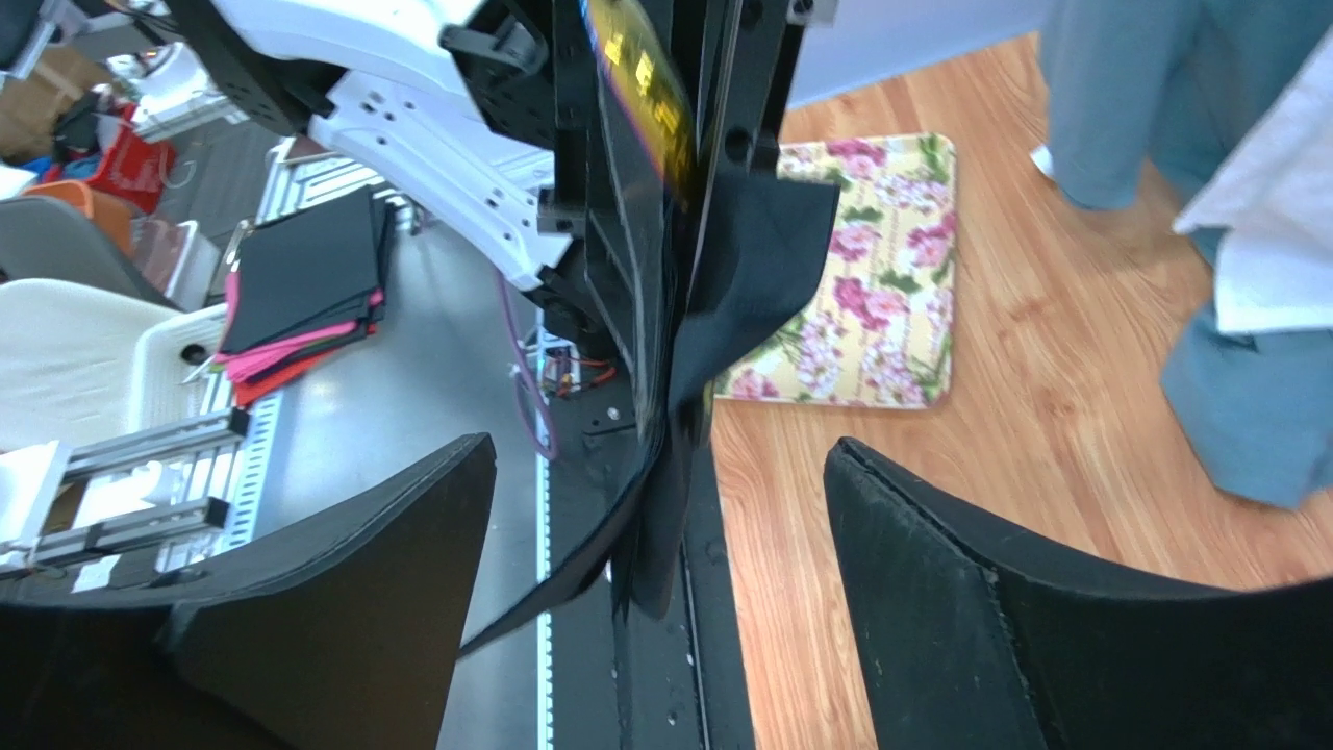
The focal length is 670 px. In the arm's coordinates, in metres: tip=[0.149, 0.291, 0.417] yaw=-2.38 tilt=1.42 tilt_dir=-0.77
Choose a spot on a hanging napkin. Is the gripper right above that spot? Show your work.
Hanging napkin: pixel (751, 266)
Where the gripper would land: (816, 672)
Error right in the image ≈ 0.025 m, after correcting for the viewing angle (in raw pixels, the point is left of the landing spot)
Error up in the image ≈ 0.044 m
Image right, in the arm's axes = (cos(yaw), sin(yaw)) = (cos(-2.38), sin(-2.38)) = (-0.724, -0.690)
Image up, in the arm's axes = (-sin(yaw), cos(yaw)) = (0.690, -0.724)
Move = error right × image right + error up × image up = 0.025 × (-0.724, -0.690) + 0.044 × (0.690, -0.724) = (0.012, -0.049) m
New position = tip + move = (0.149, 0.291) + (0.012, -0.049) = (0.161, 0.242) m
Distance to move = √(0.012² + (-0.049)²) = 0.050 m
Lined up (within 0.02 m)? 0.050 ≥ 0.02, so no
